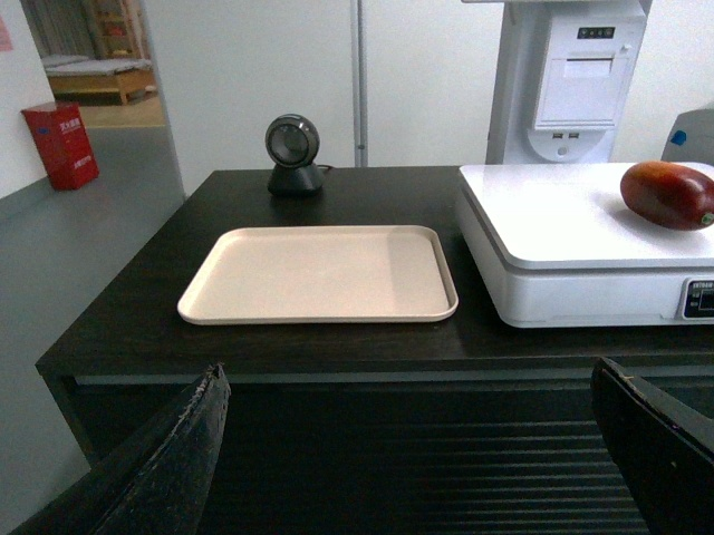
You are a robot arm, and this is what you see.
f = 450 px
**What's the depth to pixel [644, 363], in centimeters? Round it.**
42 centimeters.

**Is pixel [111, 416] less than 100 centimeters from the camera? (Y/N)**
Y.

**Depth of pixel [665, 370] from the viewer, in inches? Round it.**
16 inches.

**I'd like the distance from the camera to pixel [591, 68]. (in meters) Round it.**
0.60 meters.

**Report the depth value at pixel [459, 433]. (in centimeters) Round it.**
46 centimeters.

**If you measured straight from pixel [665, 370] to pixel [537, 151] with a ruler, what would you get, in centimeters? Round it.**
38 centimeters.

